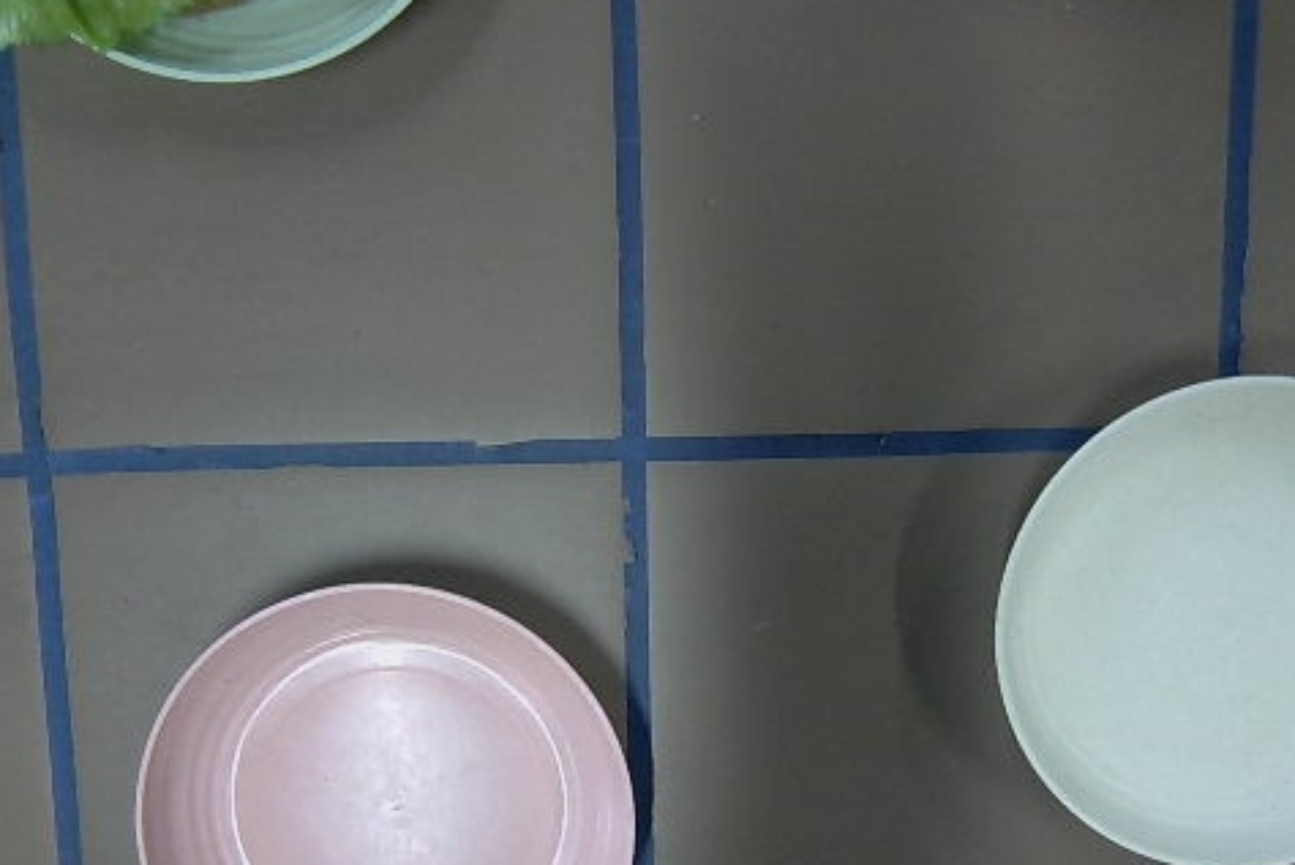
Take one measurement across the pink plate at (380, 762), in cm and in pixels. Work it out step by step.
Physical size ≈ 20.4 cm
Edges: (143, 769), (628, 863)
Apparent size = √((628 − 143)² + (863 − 769)²) = 494 px
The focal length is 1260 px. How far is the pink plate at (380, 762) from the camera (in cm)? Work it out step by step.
Distance = focal length × physical size / apparent size = 1260 × 20.4 / 494 = 52.0 cm
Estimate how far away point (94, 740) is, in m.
0.534
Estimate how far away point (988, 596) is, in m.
0.528
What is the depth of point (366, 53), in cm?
49.5
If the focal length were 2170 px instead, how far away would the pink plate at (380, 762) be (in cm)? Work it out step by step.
Distance = focal length × physical size / apparent size = 2170 × 20.4 / 494 = 89.6 cm
